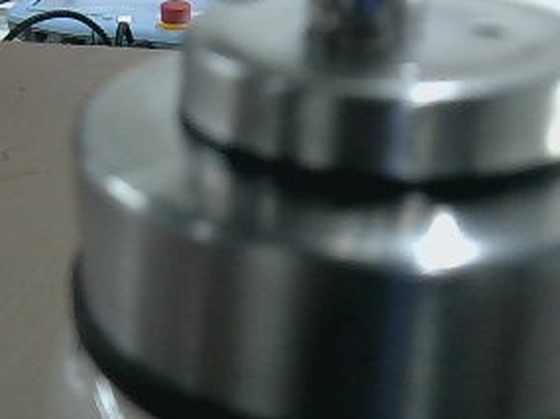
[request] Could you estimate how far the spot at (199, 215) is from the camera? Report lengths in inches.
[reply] about 12 inches
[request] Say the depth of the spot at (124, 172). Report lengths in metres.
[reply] about 0.34 metres
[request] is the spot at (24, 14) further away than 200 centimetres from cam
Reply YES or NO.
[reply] NO
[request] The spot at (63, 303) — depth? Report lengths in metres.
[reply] about 0.35 metres
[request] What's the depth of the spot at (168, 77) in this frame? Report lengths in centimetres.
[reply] about 45 centimetres
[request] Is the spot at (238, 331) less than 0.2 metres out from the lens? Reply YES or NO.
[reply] NO
